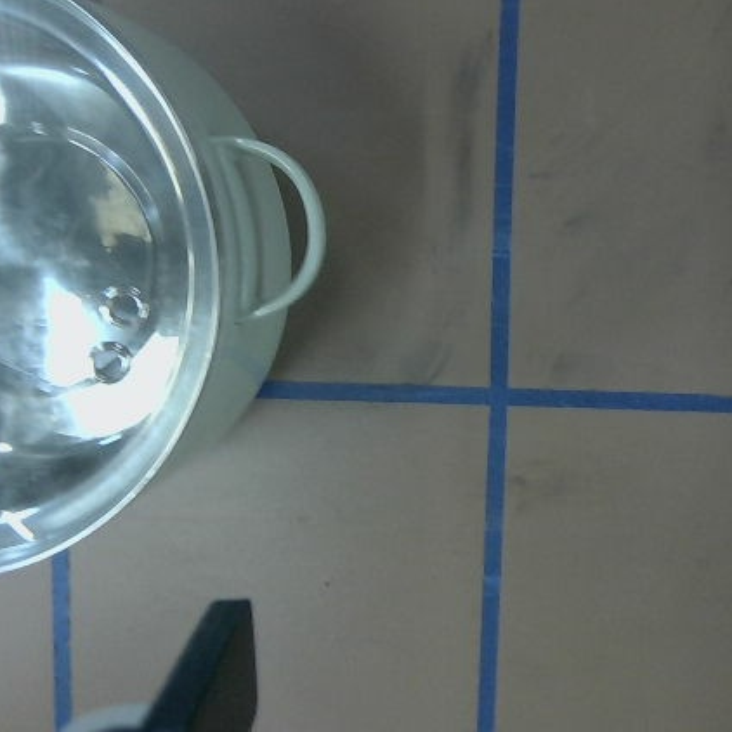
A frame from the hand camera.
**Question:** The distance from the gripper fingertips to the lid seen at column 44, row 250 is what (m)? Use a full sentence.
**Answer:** From the end effector fingertips to the lid seen at column 44, row 250 it is 0.261 m.

